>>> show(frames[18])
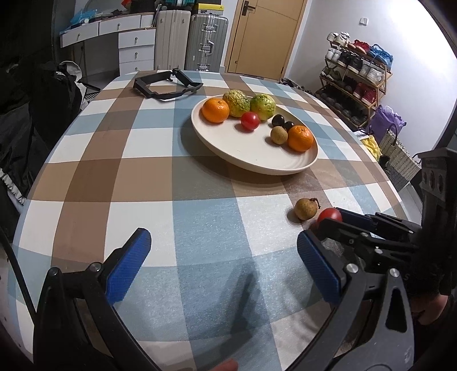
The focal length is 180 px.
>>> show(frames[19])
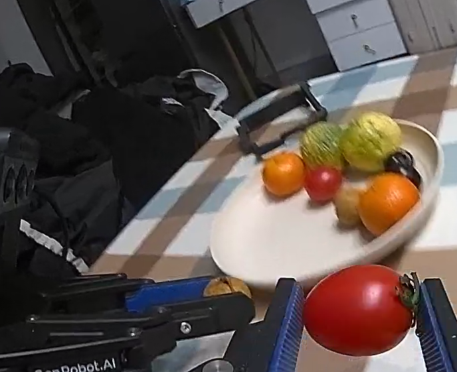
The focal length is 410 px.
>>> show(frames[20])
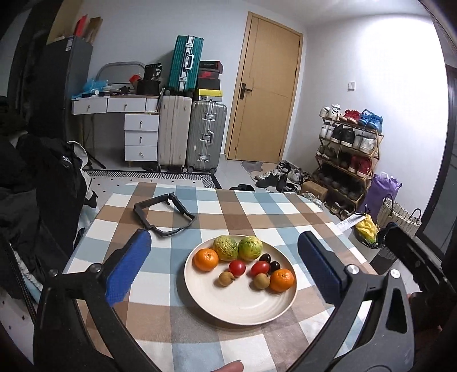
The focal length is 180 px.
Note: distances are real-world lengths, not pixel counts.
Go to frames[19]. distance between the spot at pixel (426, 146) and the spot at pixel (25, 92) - 86.8 centimeters
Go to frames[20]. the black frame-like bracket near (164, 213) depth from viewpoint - 42.1 centimeters
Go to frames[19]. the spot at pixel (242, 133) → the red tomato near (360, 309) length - 45.6 centimeters
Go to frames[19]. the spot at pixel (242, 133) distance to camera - 55.2 centimeters
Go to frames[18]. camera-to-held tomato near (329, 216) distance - 15.4 centimeters
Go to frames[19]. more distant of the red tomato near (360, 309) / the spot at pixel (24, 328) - the spot at pixel (24, 328)
